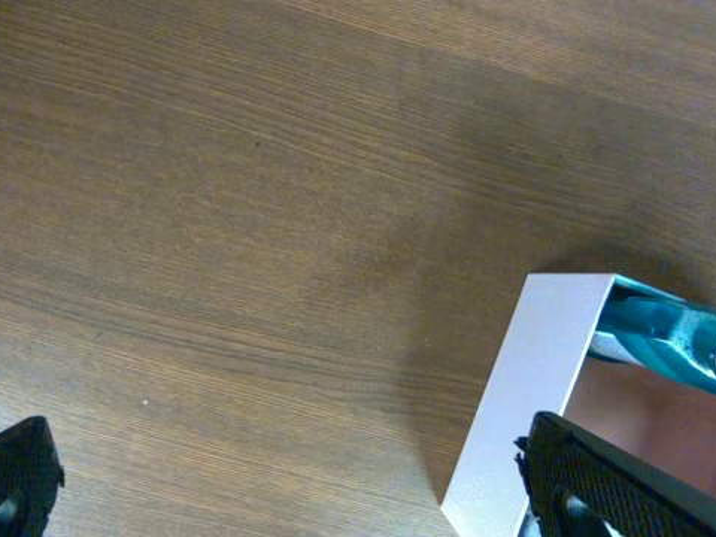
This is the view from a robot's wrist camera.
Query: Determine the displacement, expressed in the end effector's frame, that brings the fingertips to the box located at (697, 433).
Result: right: 0.309 meters, down: 0.203 meters, forward: 0.205 meters
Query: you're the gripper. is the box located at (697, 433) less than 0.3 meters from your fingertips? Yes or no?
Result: no
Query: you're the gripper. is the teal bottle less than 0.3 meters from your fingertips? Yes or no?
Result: yes
